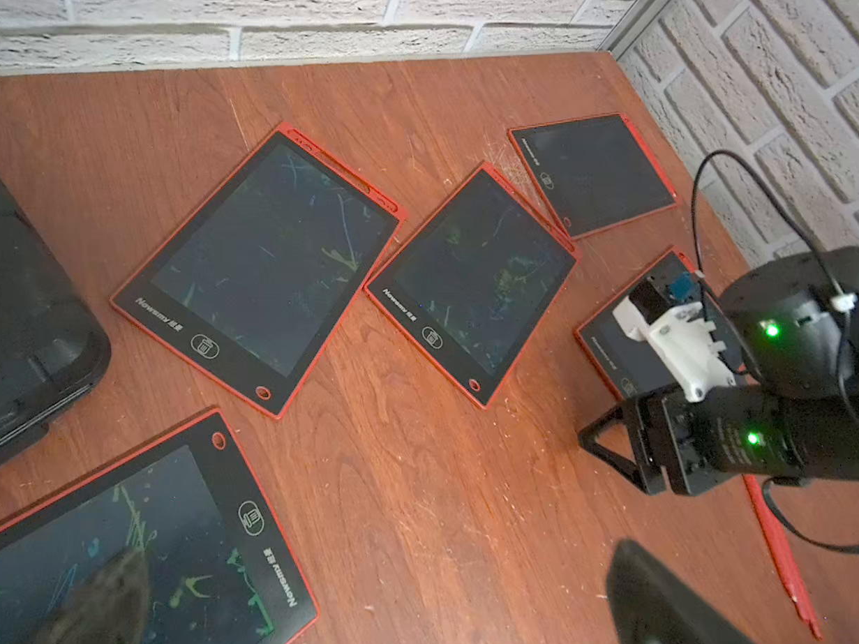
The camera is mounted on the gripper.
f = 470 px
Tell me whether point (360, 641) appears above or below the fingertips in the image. Below.
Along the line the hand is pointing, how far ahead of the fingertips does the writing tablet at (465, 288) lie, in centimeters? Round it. 33 centimeters.
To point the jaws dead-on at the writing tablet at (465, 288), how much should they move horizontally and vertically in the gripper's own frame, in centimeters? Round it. 8 centimeters right, then 11 centimeters down.
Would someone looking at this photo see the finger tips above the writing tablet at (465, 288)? No.
